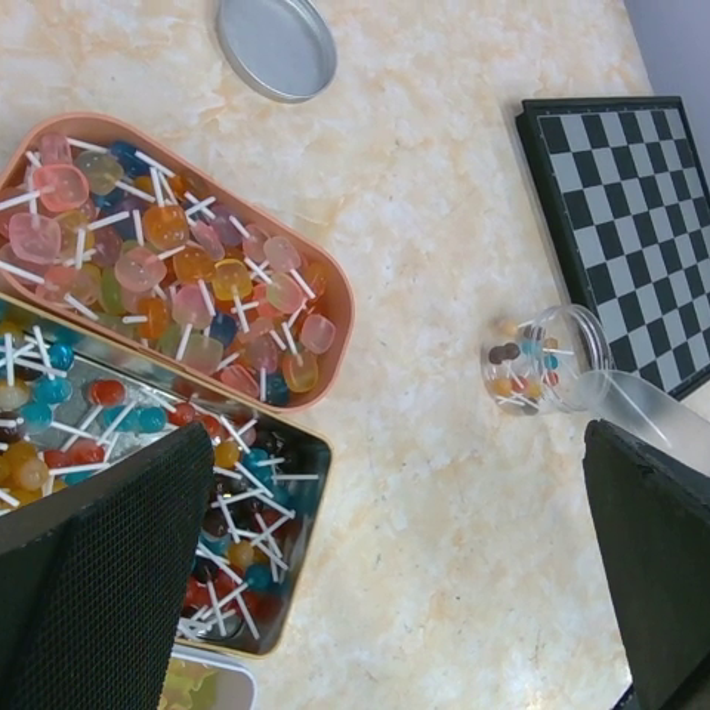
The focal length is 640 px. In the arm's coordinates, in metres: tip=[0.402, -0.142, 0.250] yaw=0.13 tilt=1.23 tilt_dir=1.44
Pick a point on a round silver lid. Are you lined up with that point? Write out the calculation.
Round silver lid: pixel (275, 40)
Going straight down, the gripper lands at: (128, 489)
Offset right in the image ~ 0.055 m
Offset up in the image ~ 0.299 m
Image right, in the arm's axes = (cos(yaw), sin(yaw)) = (cos(0.13), sin(0.13)) = (0.992, 0.130)
Image up, in the arm's axes = (-sin(yaw), cos(yaw)) = (-0.130, 0.992)
Move = offset right * image right + offset up * image up = 0.055 * (0.992, 0.130) + 0.299 * (-0.130, 0.992) = (0.016, 0.304) m
Goal = tip + move = (0.402, -0.142) + (0.016, 0.304) = (0.418, 0.162) m
Distance to move = sqrt(0.016**2 + 0.304**2) = 0.304 m
Lined up (within 0.02 m)? 0.304 >= 0.02, so no
